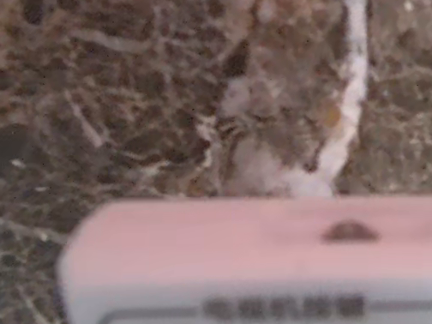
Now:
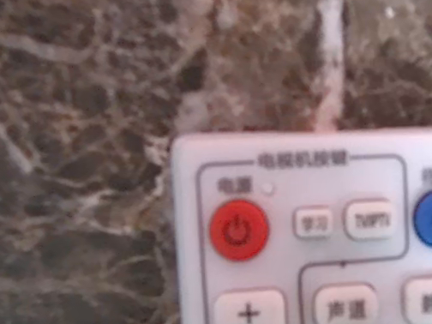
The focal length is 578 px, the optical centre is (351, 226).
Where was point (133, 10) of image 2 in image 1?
[186, 7]
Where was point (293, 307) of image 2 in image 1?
moved
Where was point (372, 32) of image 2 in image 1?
[392, 23]
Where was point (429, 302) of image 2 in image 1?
moved
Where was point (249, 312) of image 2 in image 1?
moved
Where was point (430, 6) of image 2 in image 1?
out of view
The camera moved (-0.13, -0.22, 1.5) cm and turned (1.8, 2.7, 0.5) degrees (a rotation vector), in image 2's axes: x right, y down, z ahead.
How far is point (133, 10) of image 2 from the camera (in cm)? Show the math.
In image 1: (186, 7)
Lens distortion: small, but non-square pixels can throw off triangulation
Estimated depth ≈ 9.4 cm
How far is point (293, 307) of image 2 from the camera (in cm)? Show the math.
In image 1: it moved, so can't triangulate
Estimated depth ≈ 8.5 cm
